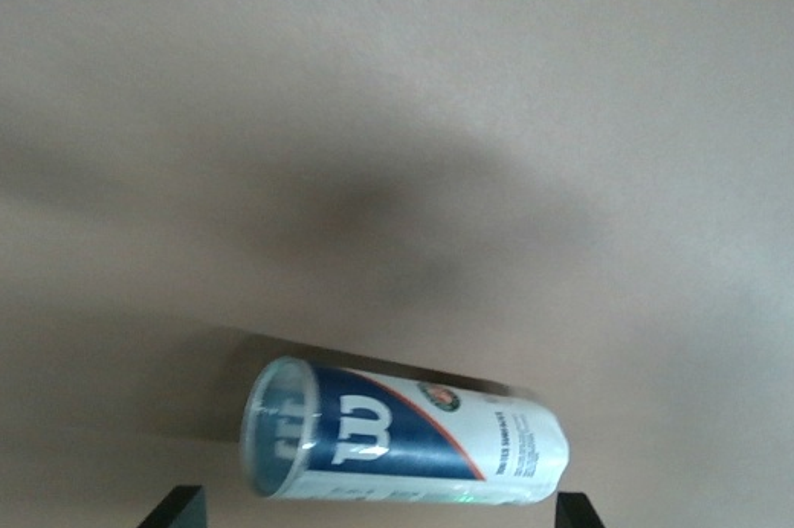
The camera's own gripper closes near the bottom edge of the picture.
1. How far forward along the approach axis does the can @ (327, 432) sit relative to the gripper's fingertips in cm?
Estimated 11.3cm.
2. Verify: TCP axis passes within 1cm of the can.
No
